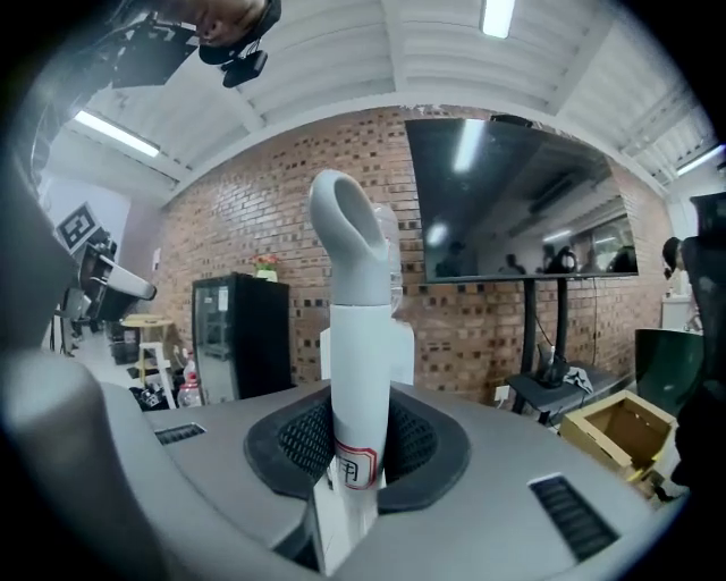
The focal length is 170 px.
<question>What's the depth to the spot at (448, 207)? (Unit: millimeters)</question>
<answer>520</answer>
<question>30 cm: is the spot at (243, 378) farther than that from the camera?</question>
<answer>yes</answer>
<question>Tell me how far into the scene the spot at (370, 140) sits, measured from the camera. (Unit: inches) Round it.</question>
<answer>40</answer>
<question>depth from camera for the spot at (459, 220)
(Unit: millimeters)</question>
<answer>510</answer>
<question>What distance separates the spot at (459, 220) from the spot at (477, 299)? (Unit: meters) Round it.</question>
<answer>0.53</answer>
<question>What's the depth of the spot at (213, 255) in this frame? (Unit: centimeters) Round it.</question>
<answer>124</answer>
